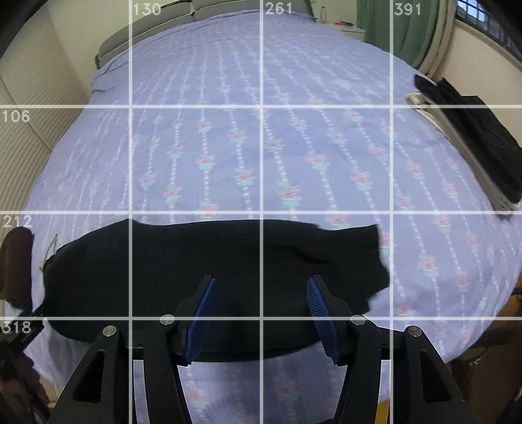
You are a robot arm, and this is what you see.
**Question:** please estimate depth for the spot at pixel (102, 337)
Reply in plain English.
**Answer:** The picture puts the spot at pixel (102, 337) at a depth of 55 millimetres.

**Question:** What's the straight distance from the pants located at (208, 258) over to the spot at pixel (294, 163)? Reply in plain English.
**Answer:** The distance from the pants located at (208, 258) to the spot at pixel (294, 163) is 168 millimetres.

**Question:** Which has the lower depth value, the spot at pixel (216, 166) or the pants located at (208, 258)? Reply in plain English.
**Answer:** Of the spot at pixel (216, 166) and the pants located at (208, 258), the shallower in depth is the pants located at (208, 258).

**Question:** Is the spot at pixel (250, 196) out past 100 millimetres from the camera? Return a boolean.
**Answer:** True

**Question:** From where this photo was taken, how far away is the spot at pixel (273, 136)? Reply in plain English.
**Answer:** In camera coordinates, the spot at pixel (273, 136) has a depth of 307 millimetres.

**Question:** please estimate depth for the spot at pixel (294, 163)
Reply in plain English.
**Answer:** The spot at pixel (294, 163) appears at a camera distance of 277 millimetres.

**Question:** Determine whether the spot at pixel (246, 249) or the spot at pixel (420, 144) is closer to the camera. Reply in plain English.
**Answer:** Of the spot at pixel (246, 249) and the spot at pixel (420, 144), the one in front from the camera's view is the spot at pixel (246, 249).

